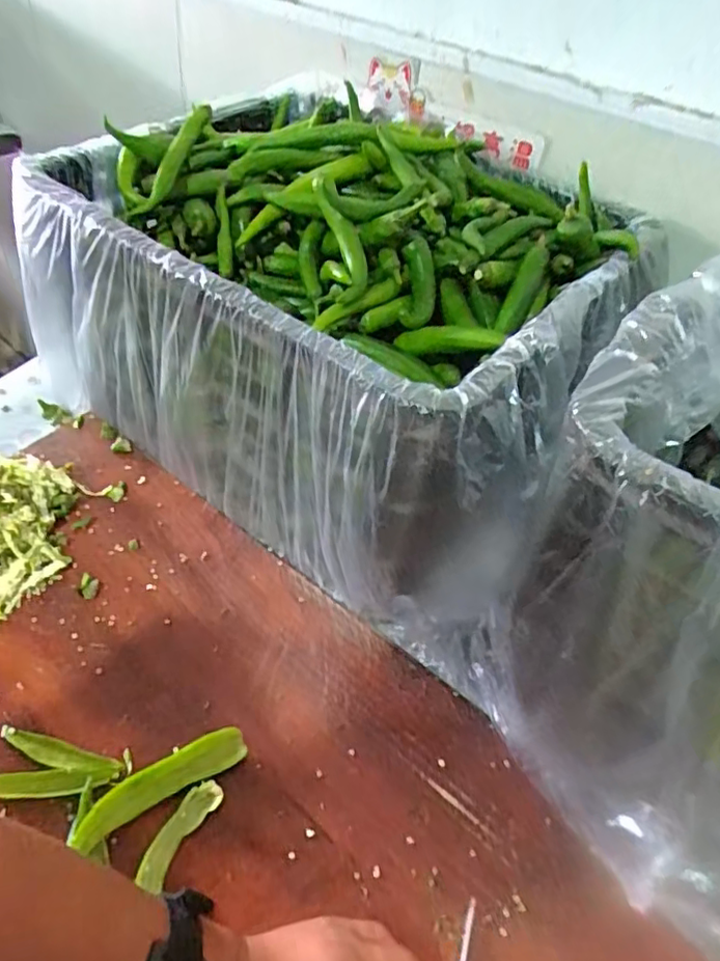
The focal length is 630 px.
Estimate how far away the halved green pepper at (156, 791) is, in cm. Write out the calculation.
Opposite edges: (66, 843), (241, 734)
True size ≈ 14.7 cm
Size in the image = √((241 − 66)² + (843 − 734)²) = 206 px
Depth = focal length × true size ÷ size in the image = 630 × 14.7 ÷ 206 = 45.0 cm
